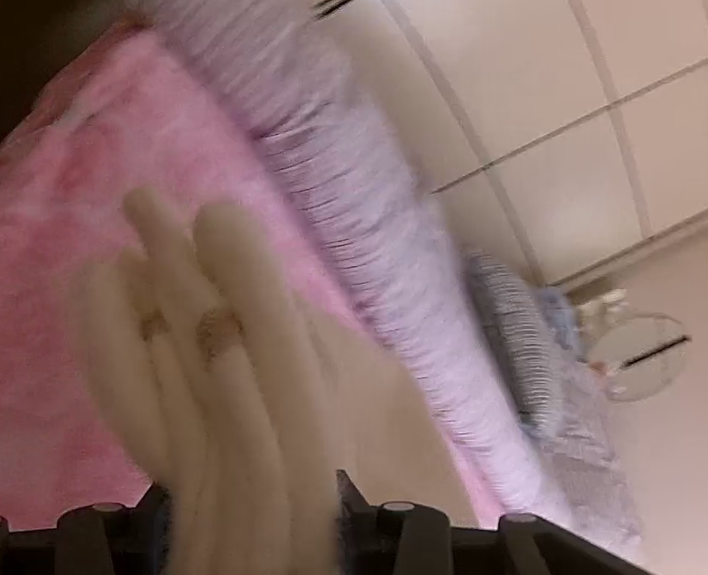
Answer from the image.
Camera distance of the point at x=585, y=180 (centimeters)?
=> The depth is 228.8 cm.
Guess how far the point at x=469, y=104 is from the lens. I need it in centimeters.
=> 204.2 cm, roughly.
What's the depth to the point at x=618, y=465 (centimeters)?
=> Close to 152.8 cm.
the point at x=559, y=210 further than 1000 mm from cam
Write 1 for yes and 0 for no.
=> 1
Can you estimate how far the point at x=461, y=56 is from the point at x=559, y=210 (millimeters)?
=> 857 mm
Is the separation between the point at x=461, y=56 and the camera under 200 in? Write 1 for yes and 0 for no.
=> 1
